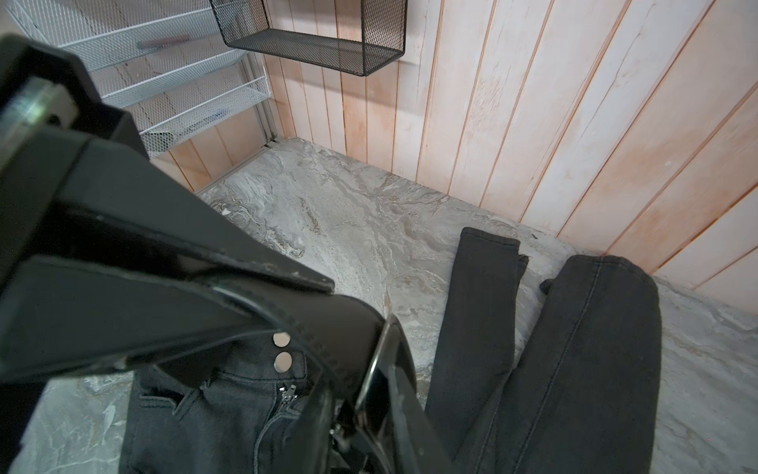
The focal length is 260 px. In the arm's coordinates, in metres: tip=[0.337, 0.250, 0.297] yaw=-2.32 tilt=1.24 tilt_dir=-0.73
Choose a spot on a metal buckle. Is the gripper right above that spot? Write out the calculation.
Metal buckle: pixel (379, 360)
Where the gripper would land: (381, 470)
Error right in the picture ≈ 0.006 m
Error up in the picture ≈ 0.003 m
Picture right, in the arm's axes = (cos(yaw), sin(yaw)) = (cos(-2.32), sin(-2.32)) = (-0.681, -0.732)
Picture up, in the arm's axes = (-sin(yaw), cos(yaw)) = (0.732, -0.681)
Move = error right × picture right + error up × picture up = 0.006 × (-0.681, -0.732) + 0.003 × (0.732, -0.681) = (-0.002, -0.006) m
Target = tip + move = (0.337, 0.250) + (-0.002, -0.006) = (0.335, 0.244) m
Distance to move = √((-0.002)² + (-0.006)²) = 0.006 m
Lined up (within 0.02 m)? 0.006 < 0.02, so yes
